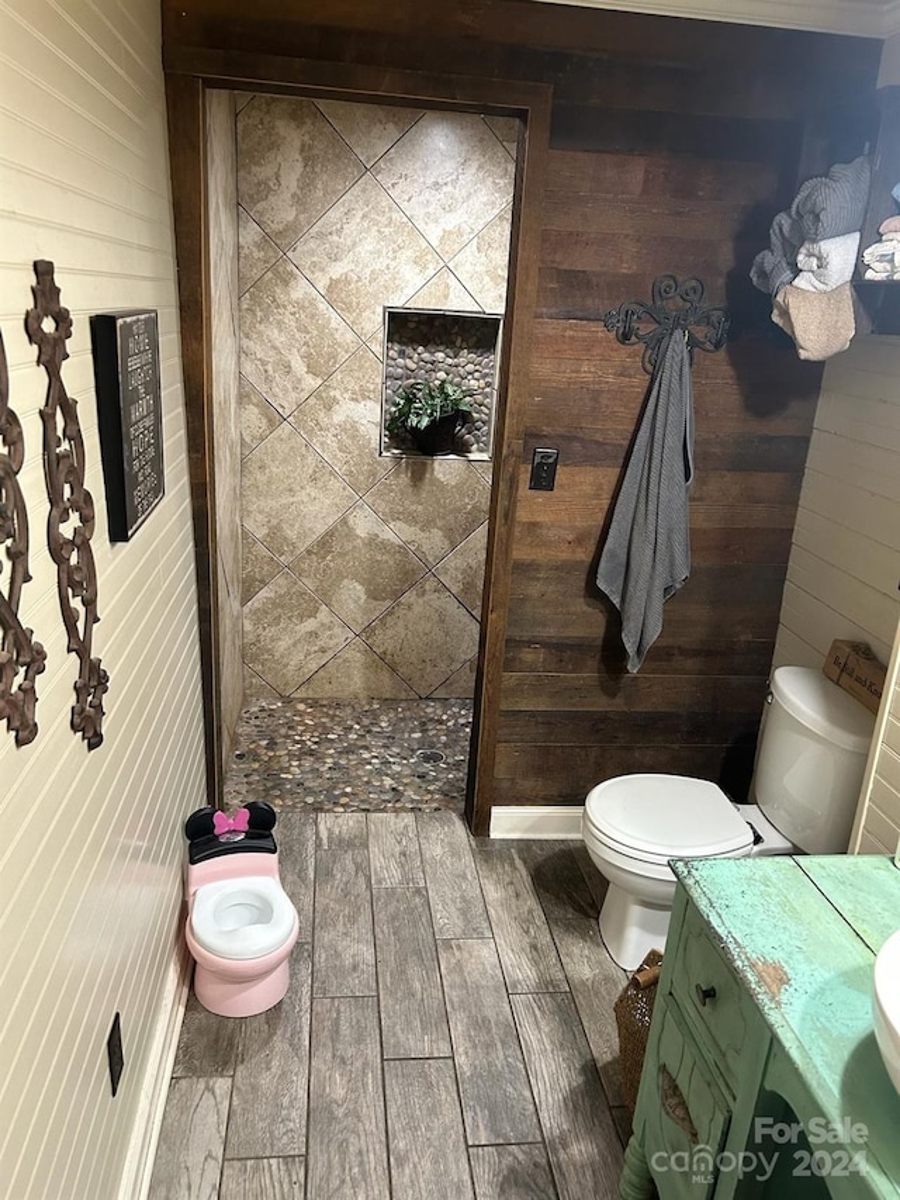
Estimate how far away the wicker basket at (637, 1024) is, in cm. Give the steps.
Opposite edges: (660, 952), (630, 1116)
True span ≈ 36.0 cm
Span in pixels = √((660 - 630)² + (1116 - 952)²) = 167 px
Focal length ≈ 890 px
Depth = focal length · true span / span in pixels = 890 · 36.0 / 167 = 191.9 cm
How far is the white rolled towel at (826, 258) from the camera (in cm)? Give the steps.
Opposite edges: (796, 260), (856, 260)
True span ≈ 14.4 cm
Span in pixels = 856 - 796 = 60 px
Depth = focal length · true span / span in pixels = 890 · 14.4 / 60 = 213.6 cm
